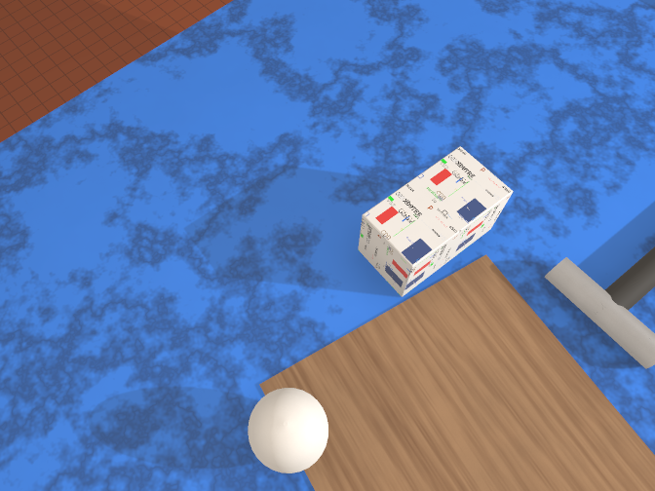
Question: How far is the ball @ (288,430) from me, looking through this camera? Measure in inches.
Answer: 14.9 in.

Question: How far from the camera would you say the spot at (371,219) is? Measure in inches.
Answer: 17.9 in.

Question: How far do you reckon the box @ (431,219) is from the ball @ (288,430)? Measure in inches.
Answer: 8.4 in.

